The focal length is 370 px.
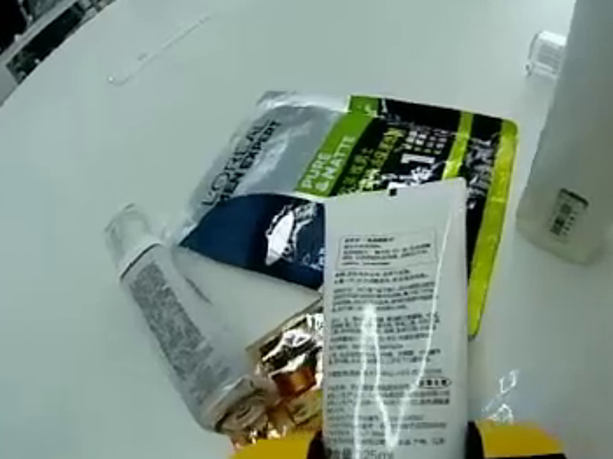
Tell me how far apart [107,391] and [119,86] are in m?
0.31

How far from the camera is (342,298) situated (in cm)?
12.2

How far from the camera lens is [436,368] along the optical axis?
9.7cm

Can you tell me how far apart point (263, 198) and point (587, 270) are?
156 millimetres

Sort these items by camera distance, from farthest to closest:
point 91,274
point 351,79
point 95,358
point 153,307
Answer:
point 351,79 > point 91,274 > point 95,358 > point 153,307

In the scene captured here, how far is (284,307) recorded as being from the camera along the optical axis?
6.08 inches

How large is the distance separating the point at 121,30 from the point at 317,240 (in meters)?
0.56

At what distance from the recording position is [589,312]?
11.4 centimetres

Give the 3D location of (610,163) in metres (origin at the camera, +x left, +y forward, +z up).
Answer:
(-0.088, 0.081, 0.022)

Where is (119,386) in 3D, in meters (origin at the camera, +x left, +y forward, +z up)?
(0.098, 0.158, -0.074)

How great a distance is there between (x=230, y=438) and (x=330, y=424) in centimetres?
5.4

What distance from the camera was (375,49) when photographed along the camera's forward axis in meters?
0.24

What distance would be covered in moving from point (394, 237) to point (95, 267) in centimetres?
18.3

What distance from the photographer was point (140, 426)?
14.4cm

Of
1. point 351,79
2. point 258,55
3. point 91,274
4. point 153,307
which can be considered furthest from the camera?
point 258,55

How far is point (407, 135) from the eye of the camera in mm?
184

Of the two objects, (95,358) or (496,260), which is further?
(95,358)

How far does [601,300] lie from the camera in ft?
0.38

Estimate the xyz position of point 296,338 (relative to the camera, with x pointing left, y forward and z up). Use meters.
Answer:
(0.005, 0.145, -0.043)

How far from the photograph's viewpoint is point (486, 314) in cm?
12.8

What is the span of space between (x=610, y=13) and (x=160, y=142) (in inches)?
10.29

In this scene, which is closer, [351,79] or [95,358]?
[95,358]

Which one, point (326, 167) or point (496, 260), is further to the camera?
point (326, 167)
